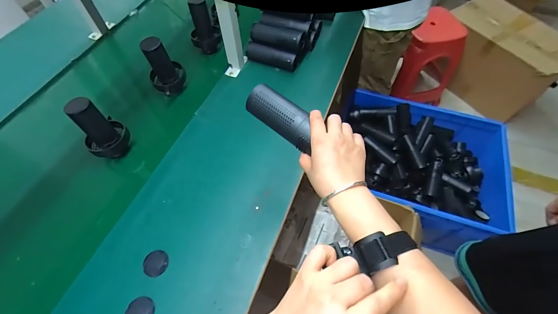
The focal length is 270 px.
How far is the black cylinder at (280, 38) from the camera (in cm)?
82.2
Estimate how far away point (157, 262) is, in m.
0.556
